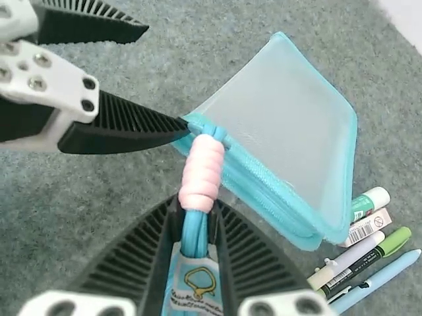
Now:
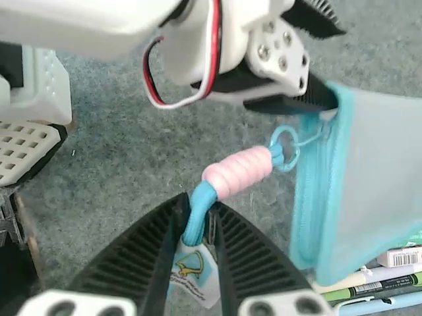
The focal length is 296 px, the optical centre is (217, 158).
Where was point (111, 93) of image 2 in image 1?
[15, 194]
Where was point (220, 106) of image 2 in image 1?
[129, 164]
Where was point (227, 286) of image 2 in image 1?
on the gripper
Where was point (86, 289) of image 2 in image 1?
on the gripper
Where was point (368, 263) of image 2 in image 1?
[331, 253]
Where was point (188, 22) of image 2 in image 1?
out of view
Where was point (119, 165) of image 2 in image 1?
[45, 261]
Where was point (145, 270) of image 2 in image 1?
on the gripper
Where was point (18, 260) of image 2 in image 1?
out of view
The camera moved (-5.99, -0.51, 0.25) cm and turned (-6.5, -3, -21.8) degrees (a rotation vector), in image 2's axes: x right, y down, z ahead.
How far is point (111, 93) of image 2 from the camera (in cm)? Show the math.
Same point in image 1: (15, 194)
Lens distortion: small
Without the rotation = (15, 194) rotated by (6.5, 3, 21.8) degrees = (43, 88)
Parallax in x = 43 − 111 = -68 px
Pixels from centre = 43 − 217 = -174 px
Depth = (focal length × move right − pixels from centre × move ahead) / parallax = (296 × (-5.99) − (-174) × 0.25) / (-68) = (-1773.04 − (-43.5)) / (-68) = -1729.54 / (-68) = 25.4 cm
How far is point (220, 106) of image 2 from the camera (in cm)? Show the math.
Same point in image 1: (129, 164)
Lens distortion: small
Without the rotation = (129, 164) rotated by (6.5, 3, 21.8) degrees = (155, 101)
Parallax in x = 155 − 220 = -65 px
Pixels from centre = 155 − 217 = -62 px
Depth = (focal length × move right − pixels from centre × move ahead) / parallax = (296 × (-5.99) − (-62) × 0.25) / (-65) = (-1773.04 − (-15.5)) / (-65) = -1757.54 / (-65) = 27.0 cm
